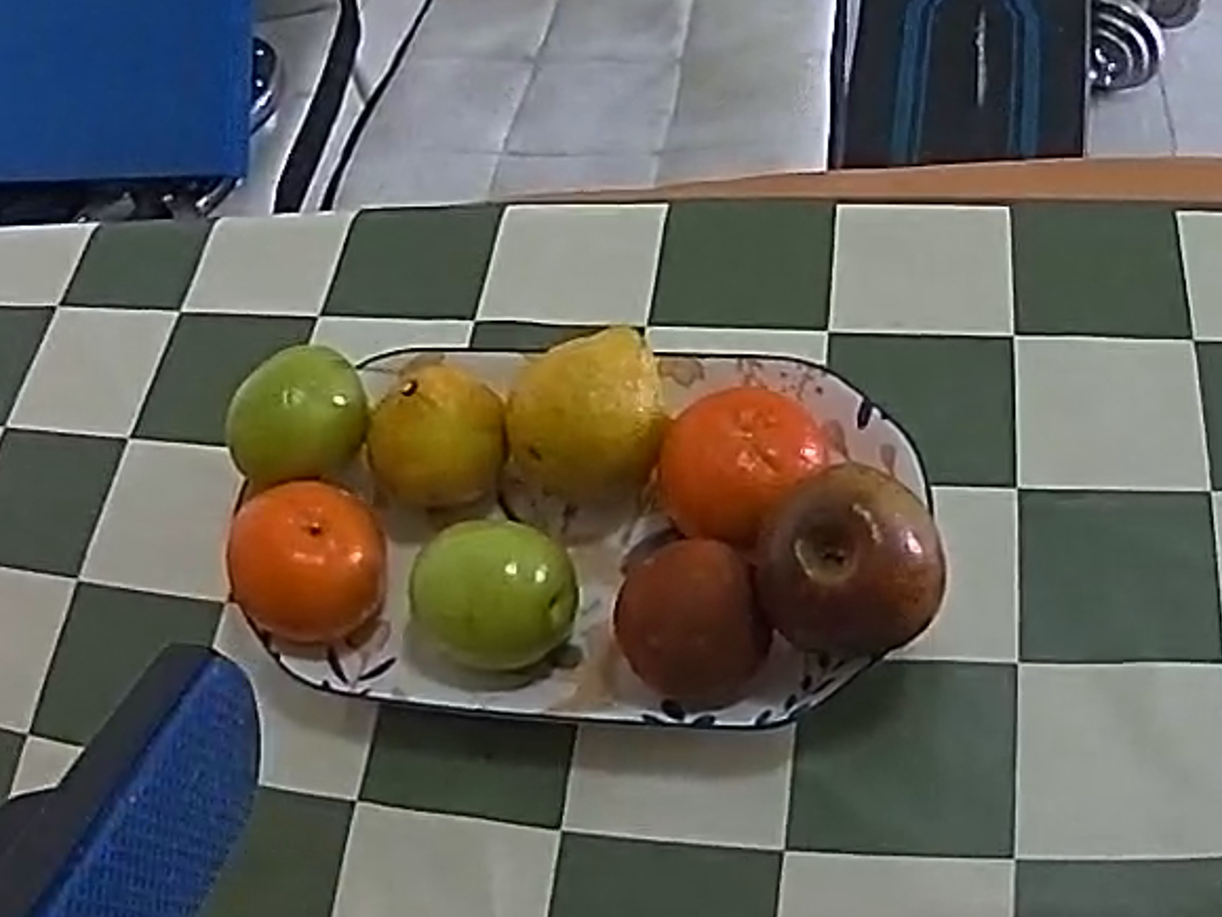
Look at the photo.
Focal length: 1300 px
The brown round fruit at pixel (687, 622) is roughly 2.0 inches across.
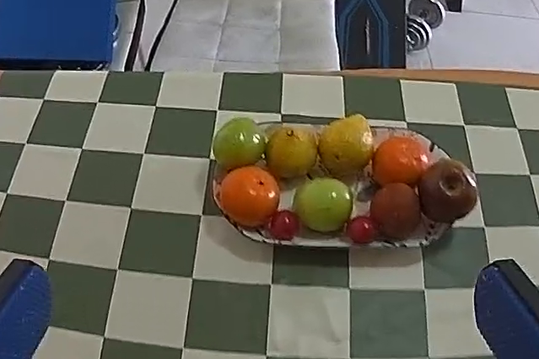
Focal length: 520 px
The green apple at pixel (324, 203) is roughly 2.4 inches across.
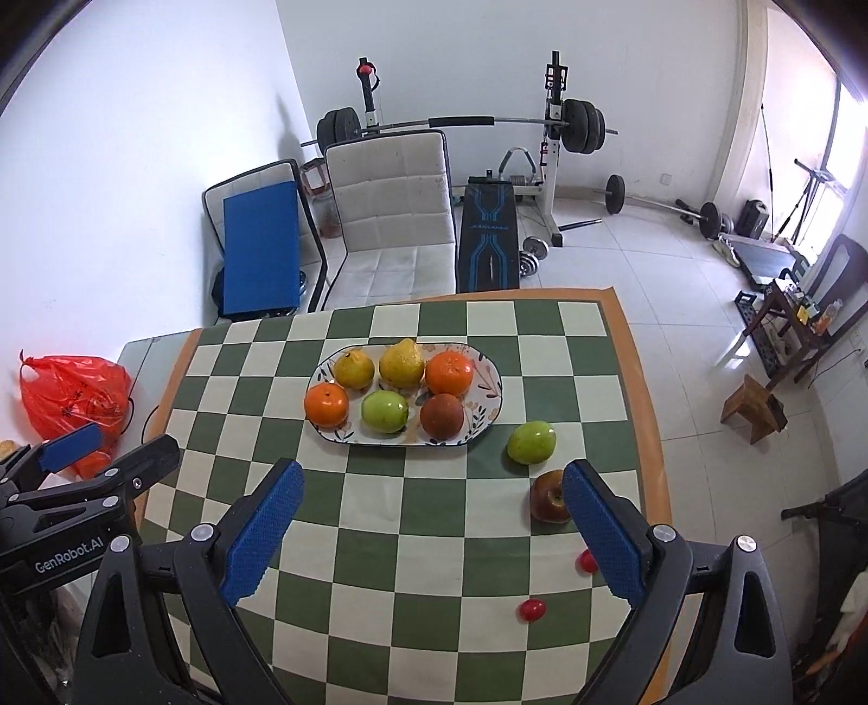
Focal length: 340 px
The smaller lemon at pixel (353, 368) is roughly 2.1 inches across.
